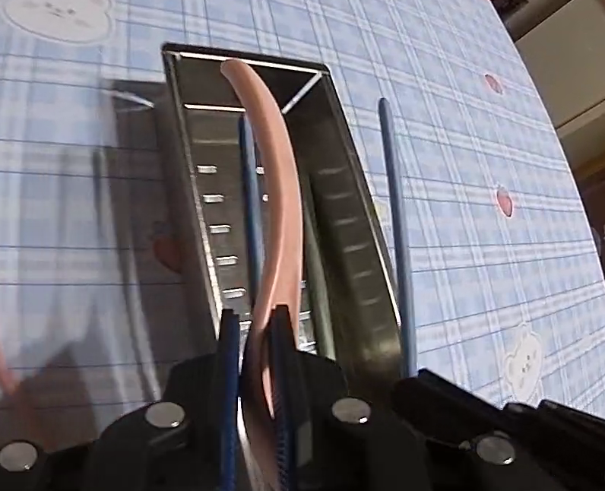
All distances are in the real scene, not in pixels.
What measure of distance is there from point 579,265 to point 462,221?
0.21m

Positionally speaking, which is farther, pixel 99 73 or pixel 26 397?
pixel 99 73

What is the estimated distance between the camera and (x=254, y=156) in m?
0.24

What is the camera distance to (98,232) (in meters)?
0.19

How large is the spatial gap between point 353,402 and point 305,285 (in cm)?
15.7

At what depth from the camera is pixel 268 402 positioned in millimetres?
109

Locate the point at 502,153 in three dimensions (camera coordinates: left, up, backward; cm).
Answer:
(-19.4, 8.5, -41.6)

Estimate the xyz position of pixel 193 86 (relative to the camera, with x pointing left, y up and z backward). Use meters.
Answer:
(0.054, 0.079, -0.219)

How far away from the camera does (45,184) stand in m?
0.18

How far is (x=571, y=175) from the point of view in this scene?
0.50m

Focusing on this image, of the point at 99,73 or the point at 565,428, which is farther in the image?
the point at 99,73

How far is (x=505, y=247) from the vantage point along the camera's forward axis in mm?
365

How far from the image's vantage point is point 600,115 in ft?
4.75

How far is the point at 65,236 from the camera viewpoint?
0.594 ft

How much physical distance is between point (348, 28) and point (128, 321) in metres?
0.28

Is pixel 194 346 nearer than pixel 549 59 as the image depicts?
Yes

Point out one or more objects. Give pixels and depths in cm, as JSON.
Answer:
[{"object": "slotted stainless steel utensil tray", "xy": [346, 208], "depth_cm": 23.8}, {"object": "pale pink plastic spoon", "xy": [278, 193], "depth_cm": 12.9}]

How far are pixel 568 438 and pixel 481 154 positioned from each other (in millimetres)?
284
